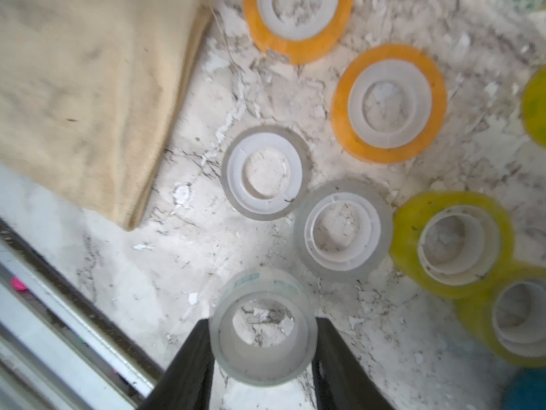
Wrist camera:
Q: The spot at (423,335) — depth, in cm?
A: It's 13 centimetres away.
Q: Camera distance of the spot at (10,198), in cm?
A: I'd say 13 centimetres.
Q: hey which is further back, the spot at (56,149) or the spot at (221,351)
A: The spot at (56,149), by depth.
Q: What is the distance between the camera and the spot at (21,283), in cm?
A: Approximately 13 centimetres.
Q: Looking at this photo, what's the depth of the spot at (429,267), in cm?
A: 12 centimetres from the camera.
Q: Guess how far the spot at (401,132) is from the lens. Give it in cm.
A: The camera is 12 centimetres from the spot at (401,132).
